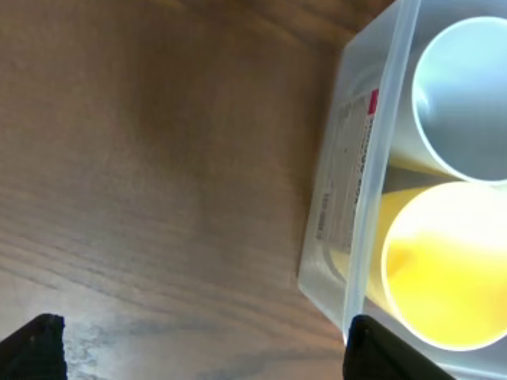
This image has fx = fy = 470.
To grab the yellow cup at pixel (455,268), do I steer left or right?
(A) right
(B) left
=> A
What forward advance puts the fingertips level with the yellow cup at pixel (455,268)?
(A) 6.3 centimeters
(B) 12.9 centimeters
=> B
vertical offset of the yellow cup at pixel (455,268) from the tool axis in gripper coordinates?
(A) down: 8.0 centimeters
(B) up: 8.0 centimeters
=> A
